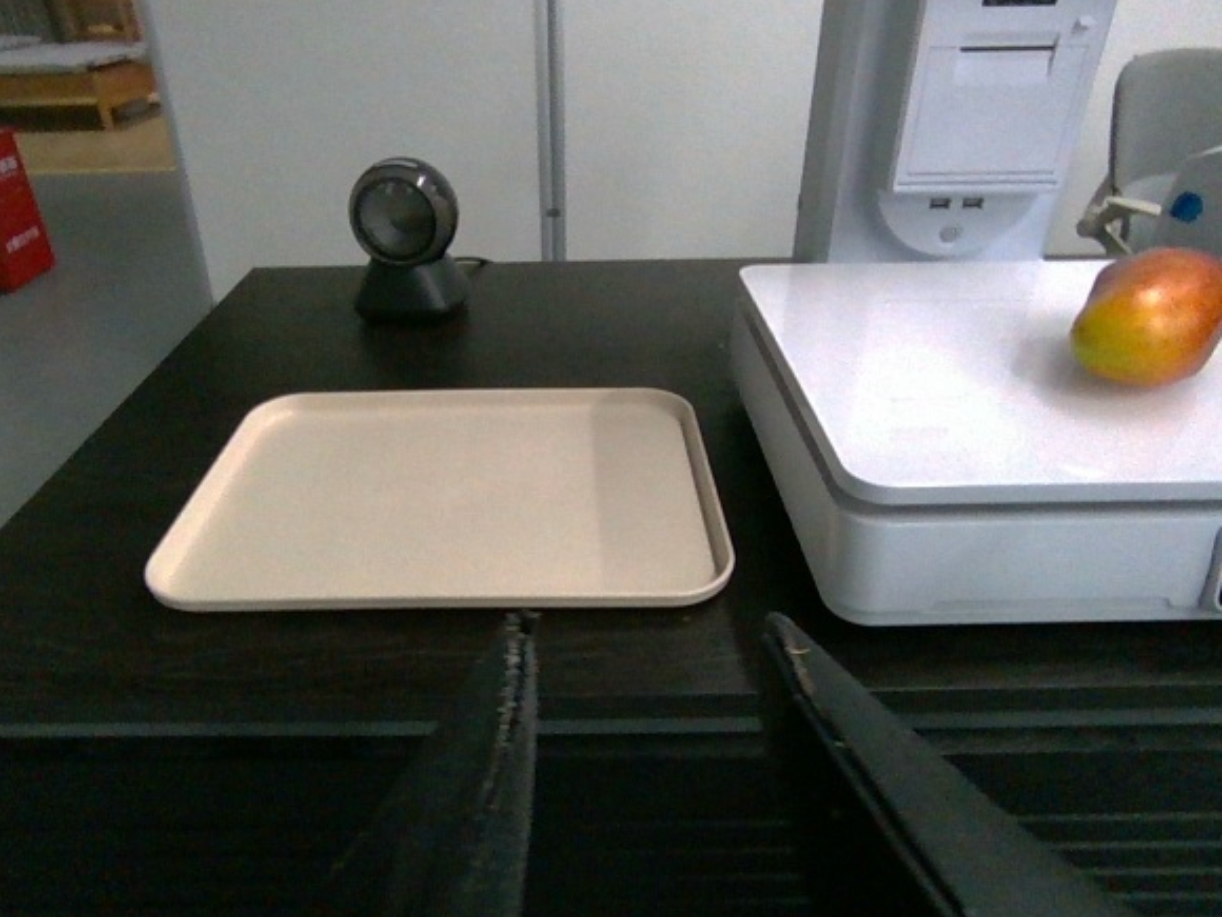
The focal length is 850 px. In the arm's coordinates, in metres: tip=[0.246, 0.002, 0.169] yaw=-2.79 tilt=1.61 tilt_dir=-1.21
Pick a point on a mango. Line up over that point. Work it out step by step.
Mango: pixel (1149, 315)
Spot straight below the gripper: below the image
Offset right in the image ≈ 0.262 m
Offset up in the image ≈ 0.299 m
Image right, in the arm's axes = (cos(yaw), sin(yaw)) = (cos(-2.79), sin(-2.79)) = (-0.939, -0.344)
Image up, in the arm's axes = (-sin(yaw), cos(yaw)) = (0.344, -0.939)
Move = offset right × image right + offset up × image up = 0.262 × (-0.939, -0.344) + 0.299 × (0.344, -0.939) = (-0.143, -0.371) m
Goal = tip + move = (0.246, 0.002) + (-0.143, -0.371) = (0.103, -0.369) m
Distance to move = √((-0.143)² + (-0.371)²) = 0.398 m
Lined up before moving (within 0.02 m)? 0.398 ≥ 0.02, so no
